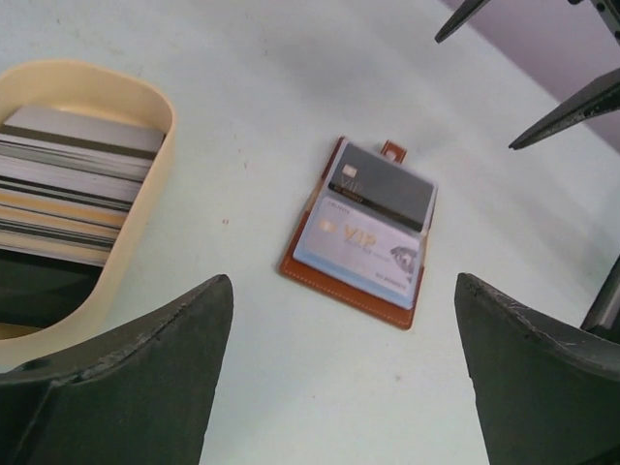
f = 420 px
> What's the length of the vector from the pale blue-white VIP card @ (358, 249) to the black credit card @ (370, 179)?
About 7.0 centimeters.
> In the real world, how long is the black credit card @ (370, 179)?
About 9.1 centimeters.
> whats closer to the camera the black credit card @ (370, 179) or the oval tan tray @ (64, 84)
Looks like the oval tan tray.
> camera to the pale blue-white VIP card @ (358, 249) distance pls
Somewhere near 31.4 centimeters.
